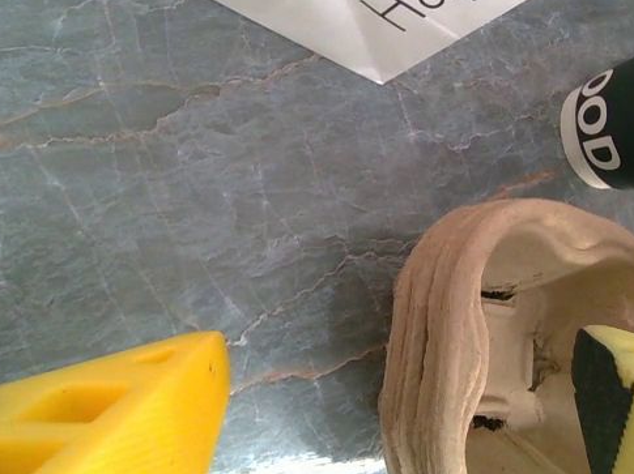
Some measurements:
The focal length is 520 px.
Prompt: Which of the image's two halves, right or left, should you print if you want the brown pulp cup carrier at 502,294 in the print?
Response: right

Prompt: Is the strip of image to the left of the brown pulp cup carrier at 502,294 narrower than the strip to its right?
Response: no

